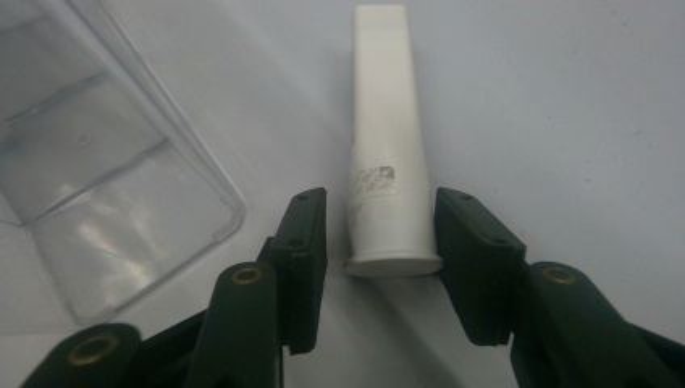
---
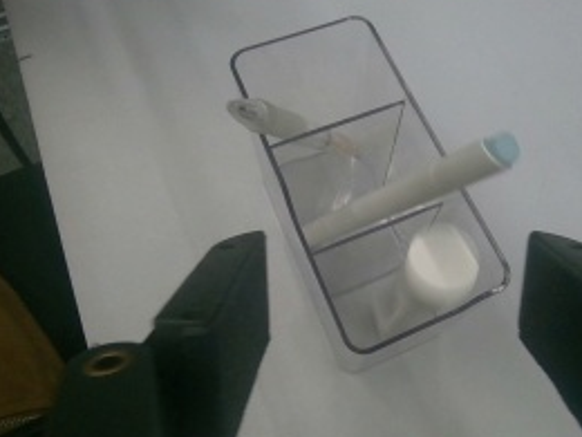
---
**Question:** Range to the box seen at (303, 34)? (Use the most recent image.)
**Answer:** Looks like 0.20 m.

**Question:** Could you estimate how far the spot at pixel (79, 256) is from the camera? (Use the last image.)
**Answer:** It's roughly 0.28 m from the lens.

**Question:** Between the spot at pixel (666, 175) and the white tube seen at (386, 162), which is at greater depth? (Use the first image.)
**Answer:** Farther: the spot at pixel (666, 175)

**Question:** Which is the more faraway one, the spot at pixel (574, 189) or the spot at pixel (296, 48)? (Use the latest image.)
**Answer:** Farther: the spot at pixel (574, 189)

